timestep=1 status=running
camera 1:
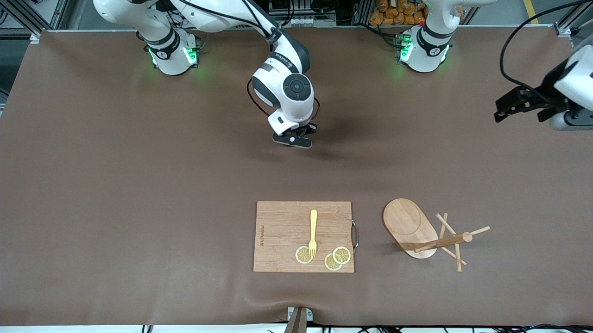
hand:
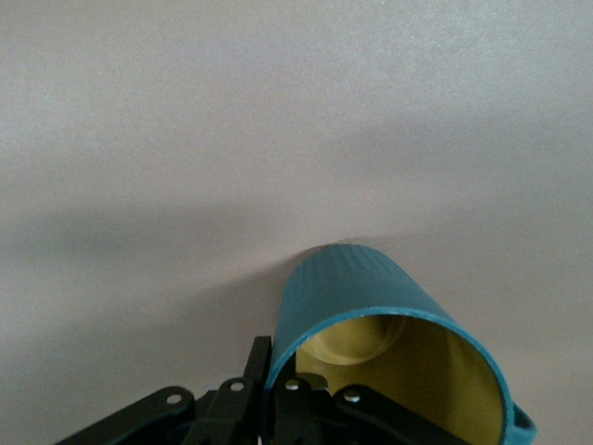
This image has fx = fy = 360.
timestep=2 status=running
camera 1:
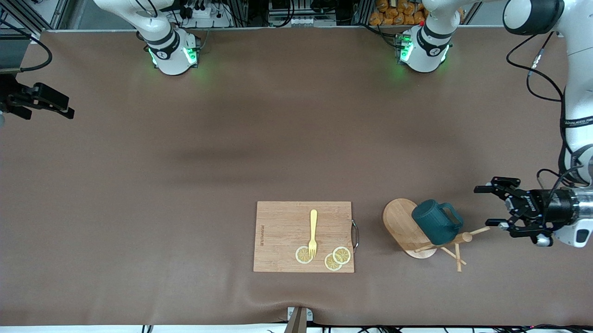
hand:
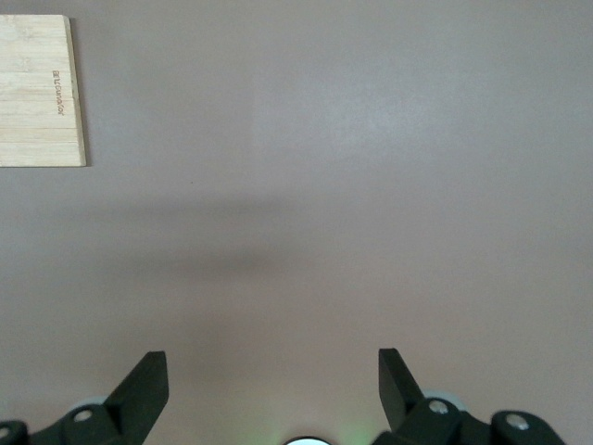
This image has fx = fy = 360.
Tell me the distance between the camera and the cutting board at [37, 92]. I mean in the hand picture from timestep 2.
The camera is 58.8 cm from the cutting board at [37, 92].

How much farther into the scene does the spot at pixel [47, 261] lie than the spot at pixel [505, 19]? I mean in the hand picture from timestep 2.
Estimated 9.2 cm.

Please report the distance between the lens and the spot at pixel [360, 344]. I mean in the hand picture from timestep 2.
Somewhere near 68.5 cm.

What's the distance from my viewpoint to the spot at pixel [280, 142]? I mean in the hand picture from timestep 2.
About 61.6 cm.

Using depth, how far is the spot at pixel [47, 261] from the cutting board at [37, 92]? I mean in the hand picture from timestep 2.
It's about 30.0 cm.

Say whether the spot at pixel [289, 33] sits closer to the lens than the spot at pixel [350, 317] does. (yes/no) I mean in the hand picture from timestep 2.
Yes.

